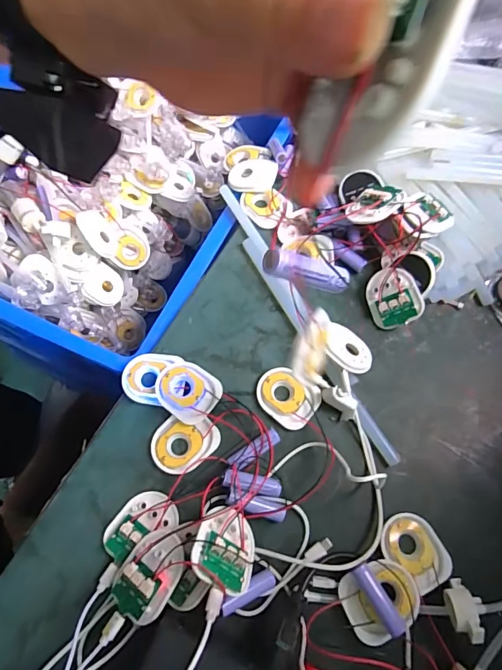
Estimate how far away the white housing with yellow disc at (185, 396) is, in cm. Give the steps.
Edge pixels: (161, 371), (212, 410)
Real span ≈ 5.9 cm
Span in the image = √((212 − 161)² + (410 − 371)²) = 64 px
Focal length ≈ 420 px
Depth = focal length × real span / span in the image = 420 × 5.9 / 64 = 38.7 cm
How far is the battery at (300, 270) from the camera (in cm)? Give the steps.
Edge pixels: (263, 257), (349, 283)
Real span ≈ 4.5 cm
Span in the image = √((349 − 263)² + (283 − 257)²) = 90 px
Depth = focal length × real span / span in the image = 420 × 4.5 / 90 = 21.0 cm
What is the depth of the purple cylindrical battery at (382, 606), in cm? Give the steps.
Edge pixels: (357, 567), (402, 635)
Real span ≈ 6.3 cm
Span in the image = √((402 − 357)² + (635 − 567)²) = 82 px
Depth = focal length × real span / span in the image = 420 × 6.3 / 82 = 32.3 cm
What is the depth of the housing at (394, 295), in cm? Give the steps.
Edge pixels: (381, 269), (403, 325)
Real span ≈ 6.1 cm
Span in the image = √((403 − 381)² + (325 − 269)²) = 60 px
Depth = focal length × real span / span in the image = 420 × 6.1 / 60 = 42.7 cm
